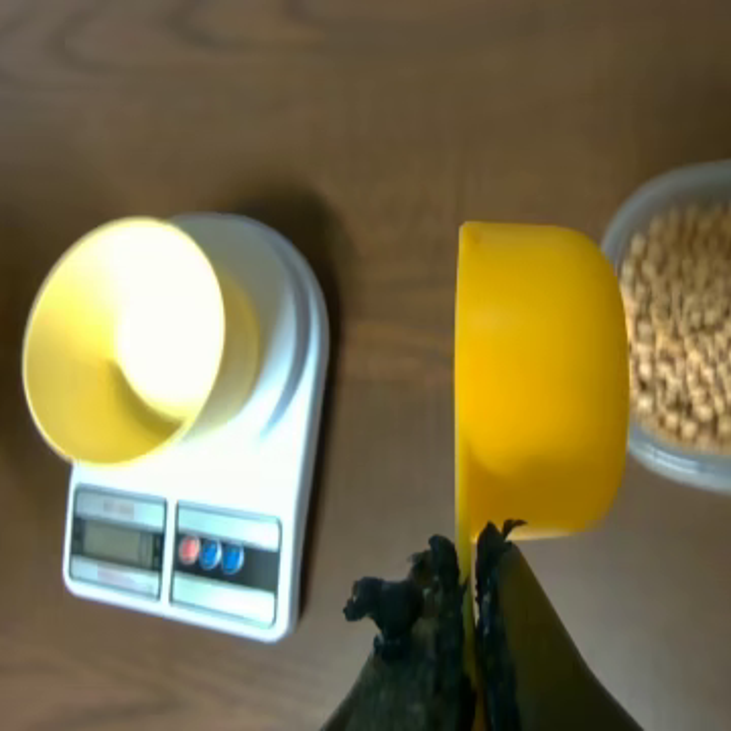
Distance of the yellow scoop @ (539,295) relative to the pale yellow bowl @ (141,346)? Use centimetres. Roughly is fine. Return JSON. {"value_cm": 30}
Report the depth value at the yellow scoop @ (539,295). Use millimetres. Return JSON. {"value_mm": 113}
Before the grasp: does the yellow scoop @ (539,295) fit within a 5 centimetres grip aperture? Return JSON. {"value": true}
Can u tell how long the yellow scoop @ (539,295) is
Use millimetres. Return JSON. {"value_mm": 56}
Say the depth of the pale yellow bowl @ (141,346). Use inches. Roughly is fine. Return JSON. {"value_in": 14}
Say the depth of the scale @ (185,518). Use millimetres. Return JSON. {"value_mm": 352}
